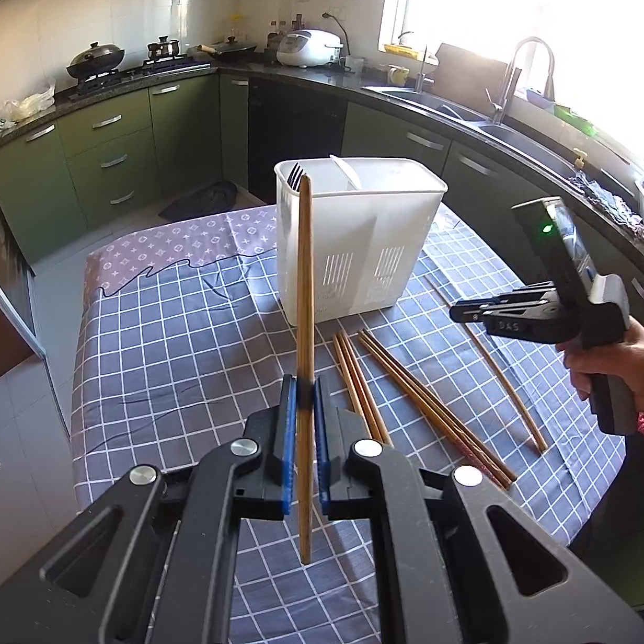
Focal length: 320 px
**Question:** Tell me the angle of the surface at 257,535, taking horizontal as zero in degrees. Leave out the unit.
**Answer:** 0

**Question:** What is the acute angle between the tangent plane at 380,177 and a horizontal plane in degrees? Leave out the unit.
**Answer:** 69

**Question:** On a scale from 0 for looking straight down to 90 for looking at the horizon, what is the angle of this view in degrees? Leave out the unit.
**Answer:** 39

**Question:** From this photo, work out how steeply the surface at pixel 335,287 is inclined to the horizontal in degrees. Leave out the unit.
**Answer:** 87

